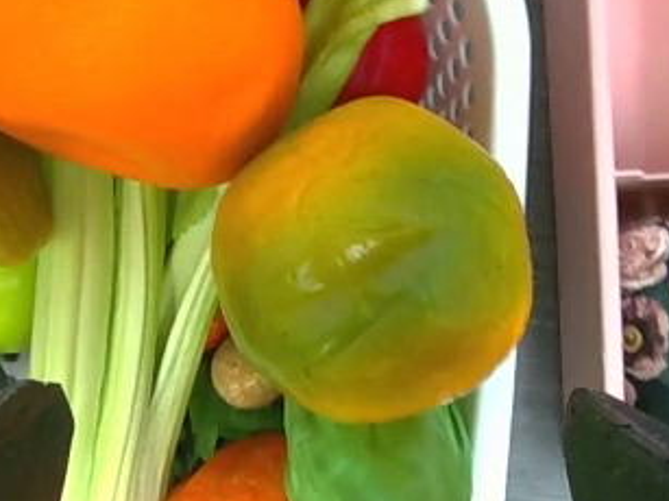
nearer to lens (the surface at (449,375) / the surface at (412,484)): surface at (449,375)
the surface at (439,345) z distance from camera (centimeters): 14.7
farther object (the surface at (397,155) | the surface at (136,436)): surface at (136,436)
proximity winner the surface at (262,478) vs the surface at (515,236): surface at (515,236)
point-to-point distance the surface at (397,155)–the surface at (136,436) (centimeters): 12.8
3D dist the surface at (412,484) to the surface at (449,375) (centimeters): 3.6
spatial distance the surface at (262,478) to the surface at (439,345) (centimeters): 10.1
